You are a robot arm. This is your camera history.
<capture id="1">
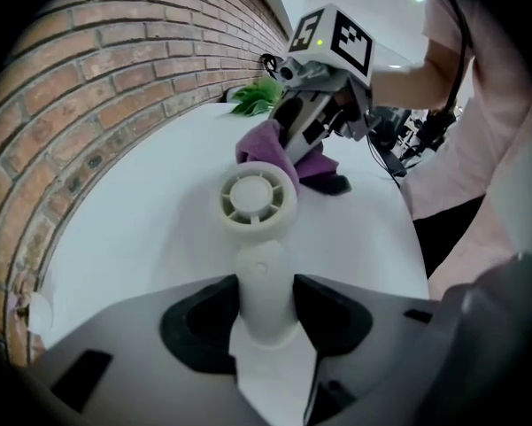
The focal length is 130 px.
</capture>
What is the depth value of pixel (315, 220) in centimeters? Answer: 15.0 cm
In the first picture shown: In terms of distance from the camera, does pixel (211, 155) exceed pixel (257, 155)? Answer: yep
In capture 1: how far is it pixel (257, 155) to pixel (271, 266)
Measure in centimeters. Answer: 10.3 cm
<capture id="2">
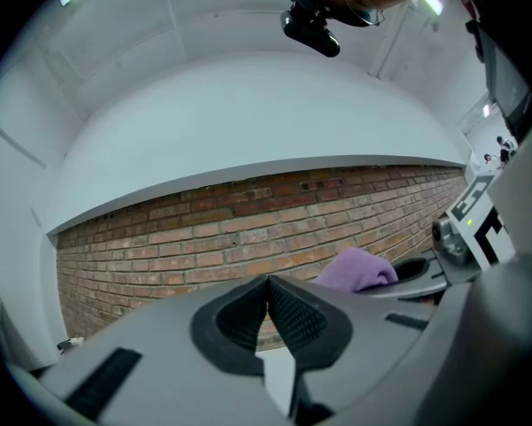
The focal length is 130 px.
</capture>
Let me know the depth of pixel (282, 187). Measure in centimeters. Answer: 56.6 cm
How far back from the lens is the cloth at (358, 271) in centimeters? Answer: 12.6 cm
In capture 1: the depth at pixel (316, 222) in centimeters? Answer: 14.8 cm
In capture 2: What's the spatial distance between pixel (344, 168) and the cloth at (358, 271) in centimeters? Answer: 64.1 cm
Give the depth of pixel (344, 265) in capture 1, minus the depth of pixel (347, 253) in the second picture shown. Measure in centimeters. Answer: -2.8 cm
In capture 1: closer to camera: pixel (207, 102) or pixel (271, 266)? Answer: pixel (271, 266)
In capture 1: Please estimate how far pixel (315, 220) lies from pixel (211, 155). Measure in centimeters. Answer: 19.3 cm
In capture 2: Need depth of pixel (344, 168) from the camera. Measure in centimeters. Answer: 60.8 cm
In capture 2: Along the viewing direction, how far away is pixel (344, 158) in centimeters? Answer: 48.9 cm
